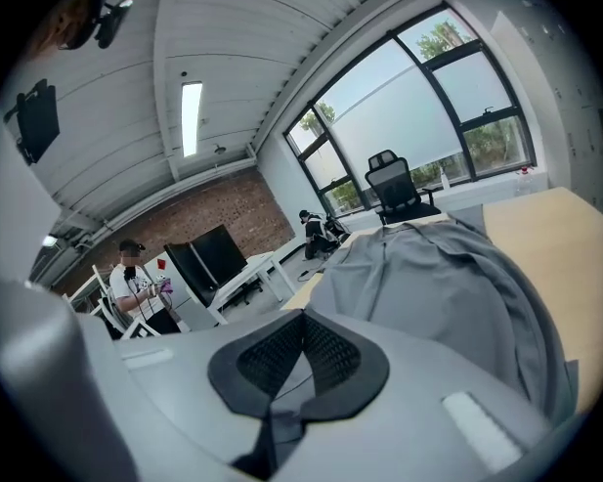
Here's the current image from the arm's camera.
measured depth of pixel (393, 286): 0.31 meters
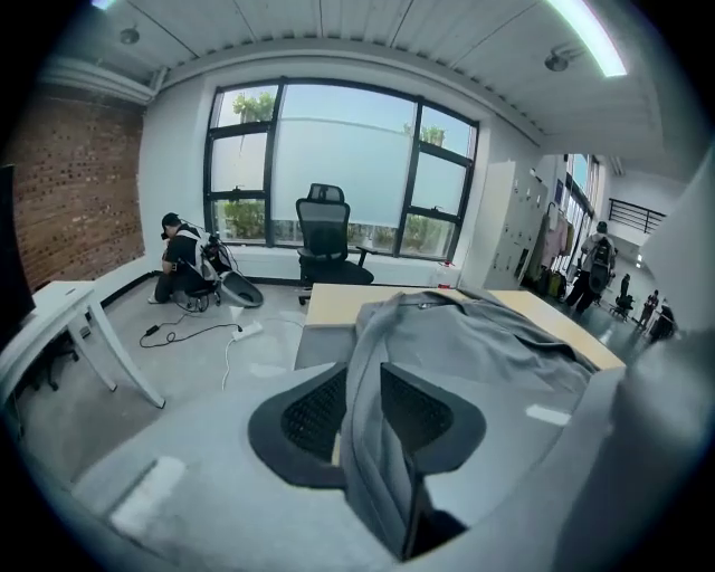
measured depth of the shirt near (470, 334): 0.28 meters
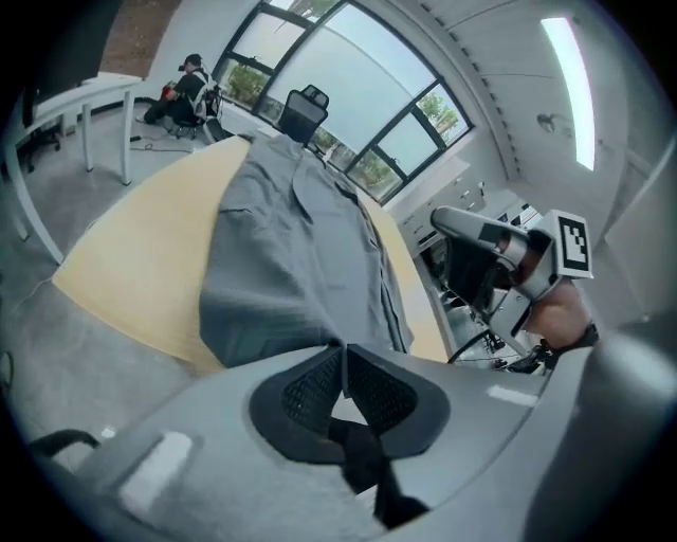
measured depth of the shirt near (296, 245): 0.33 meters
